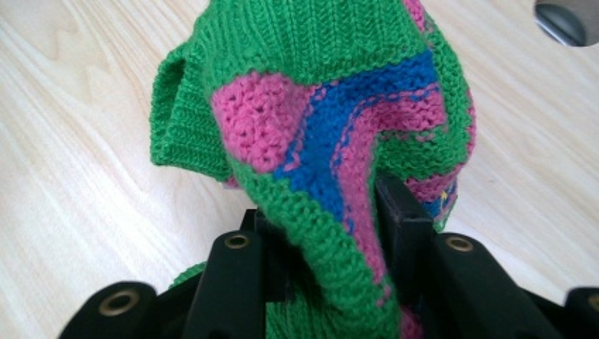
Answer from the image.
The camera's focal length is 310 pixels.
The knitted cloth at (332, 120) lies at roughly 3.0 in from the camera.
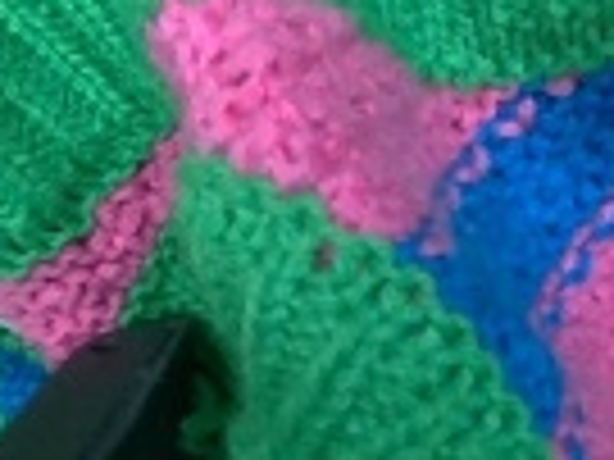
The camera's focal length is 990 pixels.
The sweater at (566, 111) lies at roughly 3.0 in from the camera.
